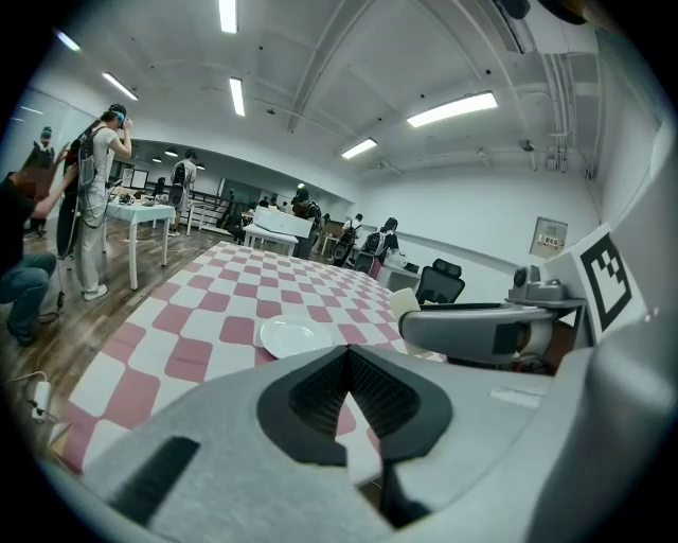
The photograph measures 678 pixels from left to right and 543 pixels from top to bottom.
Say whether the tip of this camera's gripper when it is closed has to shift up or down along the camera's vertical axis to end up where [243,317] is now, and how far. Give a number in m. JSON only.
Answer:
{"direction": "down", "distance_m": 0.053}

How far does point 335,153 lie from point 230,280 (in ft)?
16.941

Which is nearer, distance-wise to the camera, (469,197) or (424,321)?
(424,321)

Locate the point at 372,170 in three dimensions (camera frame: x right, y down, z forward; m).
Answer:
(0.914, -3.030, 4.372)

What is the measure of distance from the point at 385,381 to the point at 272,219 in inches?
77.23

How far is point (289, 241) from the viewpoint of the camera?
167.7 cm

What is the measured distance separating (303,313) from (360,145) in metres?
3.532

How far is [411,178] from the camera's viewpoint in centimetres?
330.6

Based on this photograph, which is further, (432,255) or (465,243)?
(432,255)

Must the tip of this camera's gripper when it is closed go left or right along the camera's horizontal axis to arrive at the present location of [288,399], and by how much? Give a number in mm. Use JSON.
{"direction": "left", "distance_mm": 28}

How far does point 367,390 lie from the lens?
83mm

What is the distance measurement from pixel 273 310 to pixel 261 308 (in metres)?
0.033

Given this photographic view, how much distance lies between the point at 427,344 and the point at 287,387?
8.9cm

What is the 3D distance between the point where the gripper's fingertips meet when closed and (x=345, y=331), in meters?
0.319

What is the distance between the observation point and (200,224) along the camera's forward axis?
3258mm

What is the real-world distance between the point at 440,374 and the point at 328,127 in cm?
421.8

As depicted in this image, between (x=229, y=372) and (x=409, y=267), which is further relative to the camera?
(x=409, y=267)

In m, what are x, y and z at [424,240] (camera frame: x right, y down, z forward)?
(1.584, -0.573, 2.875)

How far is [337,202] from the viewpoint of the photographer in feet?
17.174

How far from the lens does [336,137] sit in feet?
11.259

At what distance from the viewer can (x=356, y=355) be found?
9.7 centimetres

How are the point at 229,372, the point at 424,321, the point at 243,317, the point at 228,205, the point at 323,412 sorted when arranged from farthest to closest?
the point at 228,205 > the point at 243,317 > the point at 229,372 > the point at 424,321 > the point at 323,412

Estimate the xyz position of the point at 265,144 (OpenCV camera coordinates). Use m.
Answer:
(-2.031, -3.308, 3.358)

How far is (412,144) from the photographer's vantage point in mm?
2659

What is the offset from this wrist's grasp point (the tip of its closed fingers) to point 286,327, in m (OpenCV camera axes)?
(-0.133, 0.076, 0.228)

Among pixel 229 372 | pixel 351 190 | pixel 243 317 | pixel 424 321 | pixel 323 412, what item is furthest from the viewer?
pixel 351 190

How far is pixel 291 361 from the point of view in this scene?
82mm
